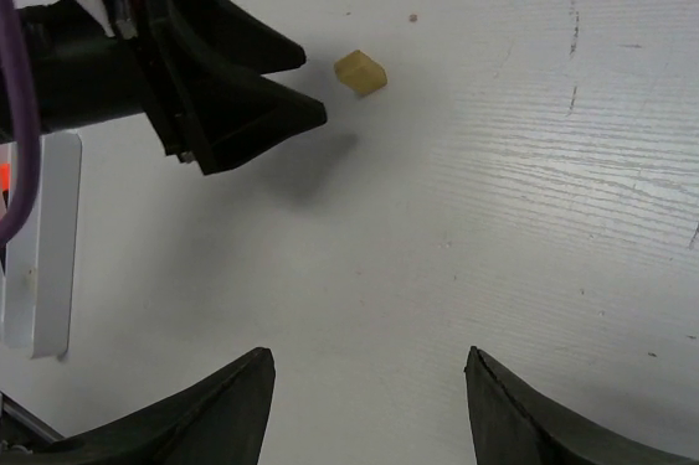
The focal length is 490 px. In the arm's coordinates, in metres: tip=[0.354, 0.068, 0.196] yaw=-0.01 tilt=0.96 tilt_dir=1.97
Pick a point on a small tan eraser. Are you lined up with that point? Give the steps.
Small tan eraser: pixel (358, 71)
Spot straight below the gripper: (523, 322)
Error right in the image: about -0.105 m
Error up in the image: about 0.166 m
Image right, in the arm's axes = (cos(yaw), sin(yaw)) = (cos(-0.01), sin(-0.01)) = (1.000, -0.010)
Image up, in the arm's axes = (-sin(yaw), cos(yaw)) = (0.010, 1.000)
Move = error right * image right + error up * image up = -0.105 * (1.000, -0.010) + 0.166 * (0.010, 1.000) = (-0.103, 0.167) m
Goal = tip + move = (0.354, 0.068) + (-0.103, 0.167) = (0.251, 0.235) m
Length of the move = sqrt((-0.103)^2 + 0.167^2) = 0.196 m
Lined up (within 0.02 m)? 0.196 >= 0.02, so no
